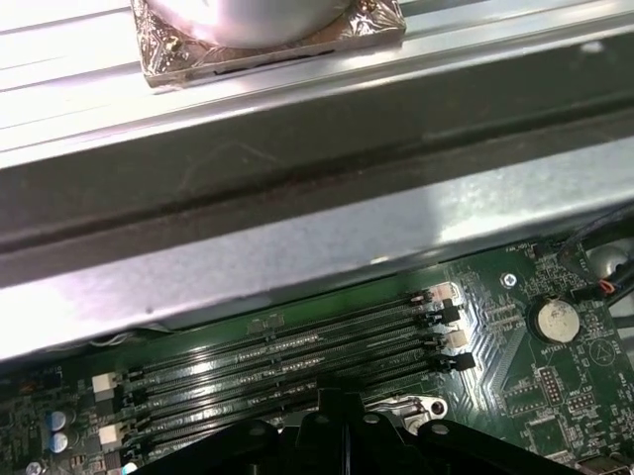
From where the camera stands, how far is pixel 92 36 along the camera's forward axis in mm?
245

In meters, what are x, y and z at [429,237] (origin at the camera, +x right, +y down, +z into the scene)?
(0.041, -0.002, 0.142)

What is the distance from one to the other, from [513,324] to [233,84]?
20.7 cm

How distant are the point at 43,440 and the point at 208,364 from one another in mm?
80

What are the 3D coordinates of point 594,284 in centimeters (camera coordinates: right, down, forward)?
(13.6, 2.1, 18.9)

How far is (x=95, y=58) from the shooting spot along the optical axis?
24.2 cm

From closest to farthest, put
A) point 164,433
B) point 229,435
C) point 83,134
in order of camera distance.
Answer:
1. point 229,435
2. point 164,433
3. point 83,134

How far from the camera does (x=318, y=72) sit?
0.24 metres

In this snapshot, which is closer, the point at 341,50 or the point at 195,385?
the point at 195,385

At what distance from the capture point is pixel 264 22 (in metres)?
0.22

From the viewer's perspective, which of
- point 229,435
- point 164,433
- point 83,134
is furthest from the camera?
point 83,134

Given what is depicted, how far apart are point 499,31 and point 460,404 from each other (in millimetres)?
228

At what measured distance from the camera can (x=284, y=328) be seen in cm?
18.5

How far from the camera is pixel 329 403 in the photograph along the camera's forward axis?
4.82 inches

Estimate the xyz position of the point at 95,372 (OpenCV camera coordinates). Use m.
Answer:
(-0.102, 0.060, 0.180)

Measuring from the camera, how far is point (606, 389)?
184 mm

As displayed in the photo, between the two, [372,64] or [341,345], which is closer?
[341,345]

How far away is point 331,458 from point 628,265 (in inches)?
8.03

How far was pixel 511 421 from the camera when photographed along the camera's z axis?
0.18 metres

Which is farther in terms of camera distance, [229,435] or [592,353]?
[592,353]

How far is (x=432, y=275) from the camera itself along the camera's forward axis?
19.2cm

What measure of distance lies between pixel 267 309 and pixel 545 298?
0.13 meters

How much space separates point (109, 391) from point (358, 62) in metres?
0.22
